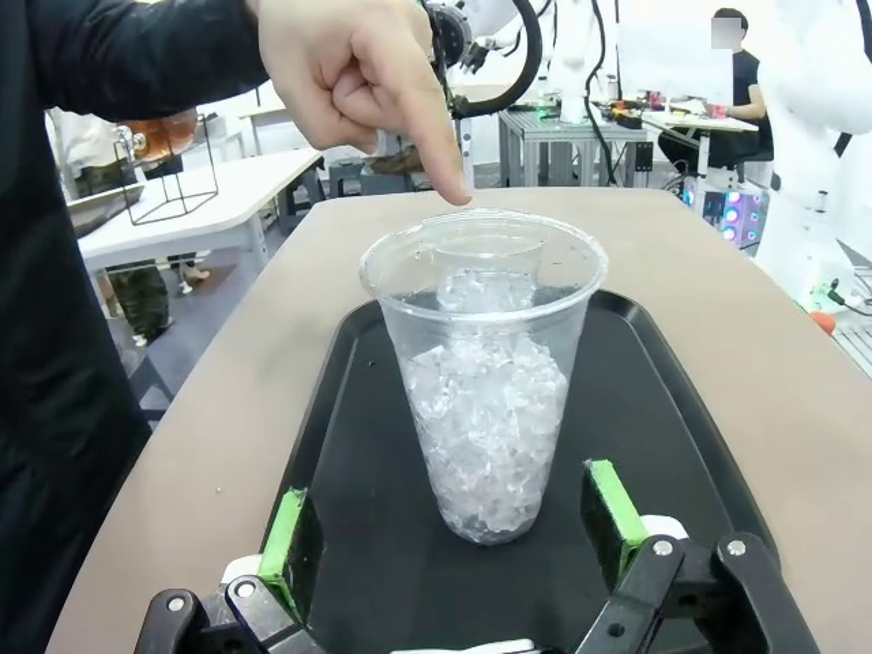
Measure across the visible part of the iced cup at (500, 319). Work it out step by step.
Physical span: about 12.0 cm
Endpoints: (464, 212), (550, 465)
Apparent span = sqrt((550 - 464)^2 + (465 - 212)^2) = 267 px
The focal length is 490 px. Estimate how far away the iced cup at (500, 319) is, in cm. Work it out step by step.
Distance = focal length * physical span / apparent span = 490 * 12.0 / 267 = 22.0 cm
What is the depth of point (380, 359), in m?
0.394
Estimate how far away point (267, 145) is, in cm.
322.5
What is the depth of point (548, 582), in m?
0.219
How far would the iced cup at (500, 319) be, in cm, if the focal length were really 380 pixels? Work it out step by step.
Distance = focal length * physical span / apparent span = 380 * 12.0 / 267 = 17.1 cm
